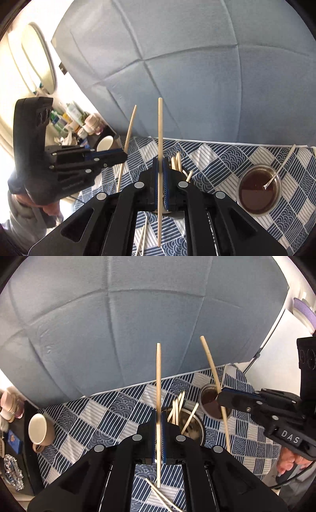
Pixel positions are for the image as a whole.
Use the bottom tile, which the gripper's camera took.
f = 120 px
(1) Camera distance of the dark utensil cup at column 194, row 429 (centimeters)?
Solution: Depth: 21.7cm.
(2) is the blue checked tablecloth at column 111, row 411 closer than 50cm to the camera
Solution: Yes
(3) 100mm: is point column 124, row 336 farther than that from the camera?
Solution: Yes
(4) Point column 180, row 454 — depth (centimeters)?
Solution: Looks like 6.6cm.
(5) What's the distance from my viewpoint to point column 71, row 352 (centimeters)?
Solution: It's about 21.9cm away.
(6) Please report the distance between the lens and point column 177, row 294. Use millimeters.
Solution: 197mm.
